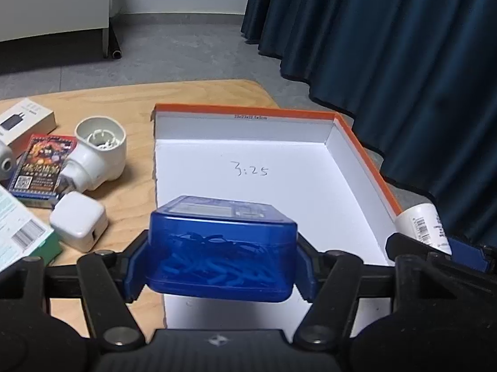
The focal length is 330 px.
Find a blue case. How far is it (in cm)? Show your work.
Pixel: (221, 249)
Edge pixels: (147, 242), (296, 256)
Apparent span = sqrt((296 - 147)^2 + (256 - 242)^2) = 150 px
Actual span: about 5.5 cm
Depth = focal length * actual span / apparent span = 330 * 5.5 / 150 = 12.1 cm
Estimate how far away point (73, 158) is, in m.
0.270
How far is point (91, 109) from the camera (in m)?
0.396
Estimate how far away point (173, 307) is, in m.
0.233
